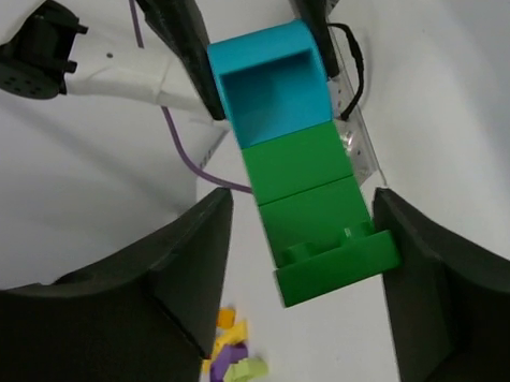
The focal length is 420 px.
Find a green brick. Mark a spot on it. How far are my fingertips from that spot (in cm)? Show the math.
Where the fingertips would meet: pixel (301, 197), depth ≈ 14.9 cm
Green brick: pixel (297, 162), depth ≈ 12.6 cm
Forward = object depth - fingertip depth = 12.6 - 14.9 = -2.3 cm
Right of the fingertips ≈ -0.1 cm
Down from the fingertips ≈ -1.4 cm
Straight-line distance = √(forward² + right² + down²) = √((-2.3)² + (-0.1)² + (-1.4)²) = 2.7 cm
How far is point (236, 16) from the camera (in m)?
0.855
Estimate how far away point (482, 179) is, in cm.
39.8
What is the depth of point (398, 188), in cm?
49.1
